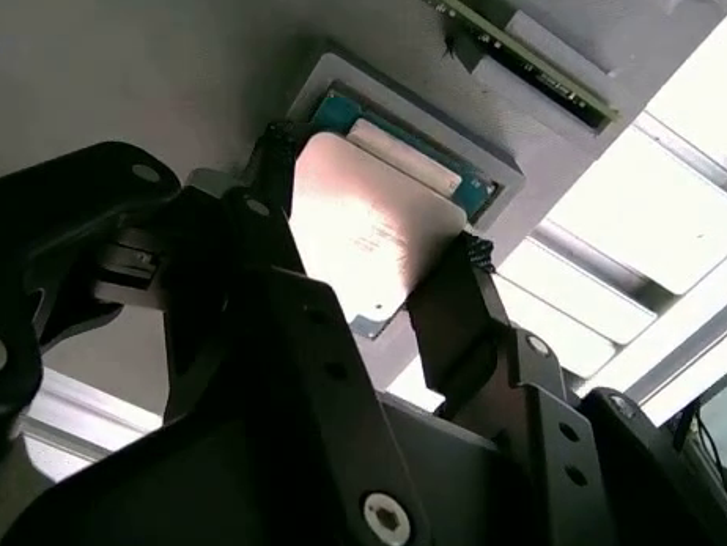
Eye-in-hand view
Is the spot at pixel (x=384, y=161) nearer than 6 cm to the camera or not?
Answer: no
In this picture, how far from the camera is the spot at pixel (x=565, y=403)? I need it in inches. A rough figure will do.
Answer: 4 in
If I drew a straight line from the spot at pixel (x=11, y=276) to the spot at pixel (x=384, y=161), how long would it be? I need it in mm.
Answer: 85 mm
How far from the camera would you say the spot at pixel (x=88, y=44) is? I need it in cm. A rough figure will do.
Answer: 14 cm
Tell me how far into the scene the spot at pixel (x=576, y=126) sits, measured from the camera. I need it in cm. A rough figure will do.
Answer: 13 cm
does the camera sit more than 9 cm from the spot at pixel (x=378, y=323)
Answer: yes
